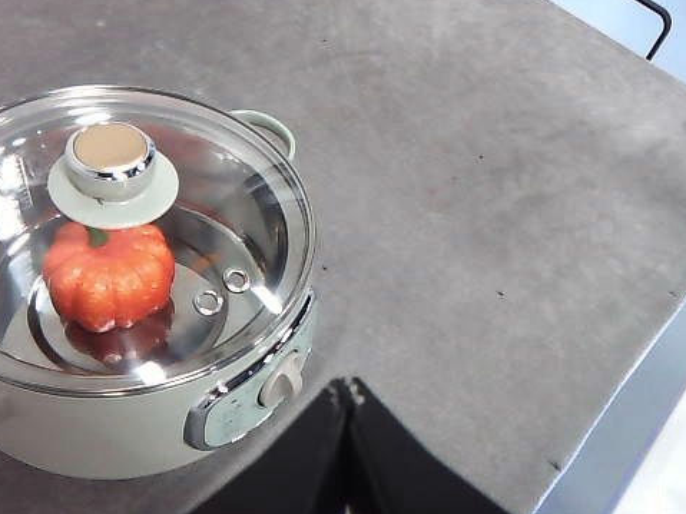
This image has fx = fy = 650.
**What's the distance to the orange pumpkin located at 109,277 from the camera position (centimeters)? A rough figure will do. Number only.**
41

**Guess how far the pot located at 92,411 is from the lens. (Unit: centimeters) A rough figure will do. Number only.**
35

**I want to know how far the pot located at 92,411 is from the orange pumpkin located at 109,277. (Unit: centimeters) A rough figure will do. Number only.**
10

**Estimate the camera's range to the point at 6,471. (Unit: centimeters) A rough figure will do. Number only.**
44

**What's the range from the camera to the point at 576,275 (centimeters)? A rough figure will do. Number only.**
62

**Determine whether the point at 255,202 is positioned at a distance of less than 92 cm from the camera. Return a boolean.**
true

**For this image, is the camera closer to the point at 73,191 or not, when compared with the point at 480,92? Return a boolean.**
true

